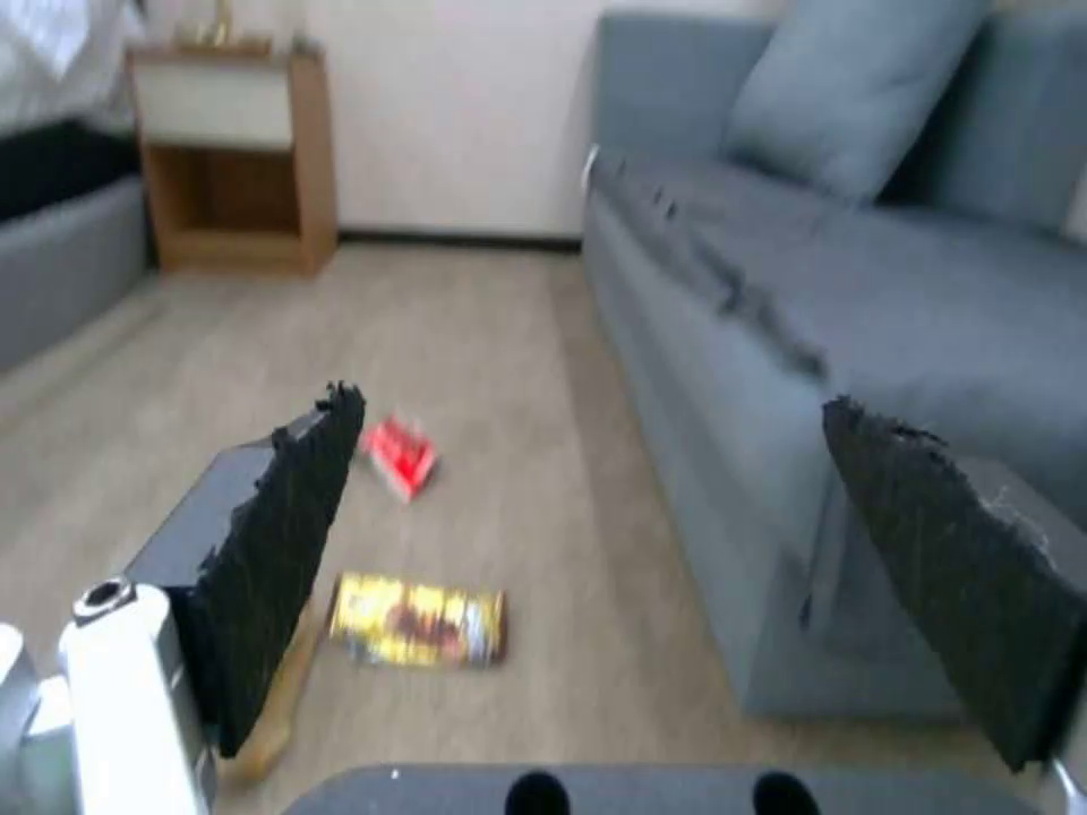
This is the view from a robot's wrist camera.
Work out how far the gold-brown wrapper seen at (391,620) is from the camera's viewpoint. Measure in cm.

About 66.1 centimeters.

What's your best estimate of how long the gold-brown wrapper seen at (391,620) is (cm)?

About 21.1 centimeters.

